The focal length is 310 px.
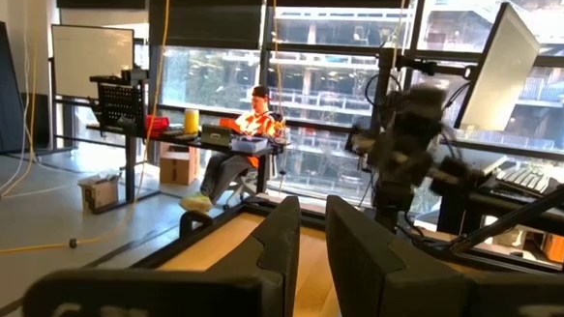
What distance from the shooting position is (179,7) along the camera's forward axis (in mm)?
3259

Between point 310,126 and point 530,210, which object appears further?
point 310,126

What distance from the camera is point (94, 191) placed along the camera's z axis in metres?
2.716

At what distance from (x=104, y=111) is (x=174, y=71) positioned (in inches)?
46.90

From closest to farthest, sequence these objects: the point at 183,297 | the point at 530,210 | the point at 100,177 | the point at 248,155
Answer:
1. the point at 183,297
2. the point at 530,210
3. the point at 248,155
4. the point at 100,177

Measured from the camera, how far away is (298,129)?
3183 mm

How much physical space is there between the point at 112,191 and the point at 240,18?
6.809ft

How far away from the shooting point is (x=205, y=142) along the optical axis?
2142 millimetres

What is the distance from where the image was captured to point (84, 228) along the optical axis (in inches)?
95.27

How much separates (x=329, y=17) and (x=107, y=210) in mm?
2677

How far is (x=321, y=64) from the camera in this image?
9.875 ft

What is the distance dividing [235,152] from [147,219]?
1.208 metres

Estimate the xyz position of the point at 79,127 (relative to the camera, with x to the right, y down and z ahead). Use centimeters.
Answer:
(-235.1, -36.5, 360.3)

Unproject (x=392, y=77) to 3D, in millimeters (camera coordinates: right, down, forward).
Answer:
(419, -307, 1185)

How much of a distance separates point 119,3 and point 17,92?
1.566m

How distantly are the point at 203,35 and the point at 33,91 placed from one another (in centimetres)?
213.1

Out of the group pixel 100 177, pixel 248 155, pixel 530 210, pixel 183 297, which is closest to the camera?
pixel 183 297

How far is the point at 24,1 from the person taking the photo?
3.420m

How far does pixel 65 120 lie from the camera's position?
3.615m

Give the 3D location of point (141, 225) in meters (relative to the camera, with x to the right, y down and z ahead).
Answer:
(-1.162, 0.557, 2.583)

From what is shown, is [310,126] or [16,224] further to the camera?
[310,126]

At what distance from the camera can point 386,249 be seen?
0.067 meters

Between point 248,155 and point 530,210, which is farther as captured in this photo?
point 248,155
